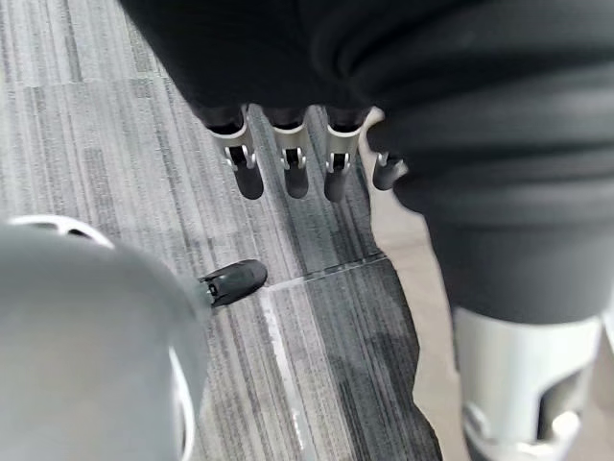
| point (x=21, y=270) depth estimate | 0.146 m |
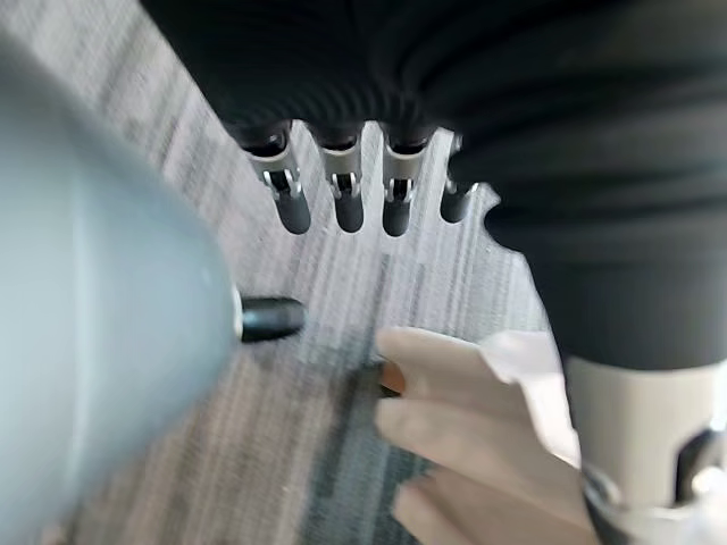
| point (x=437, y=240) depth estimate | 0.640 m |
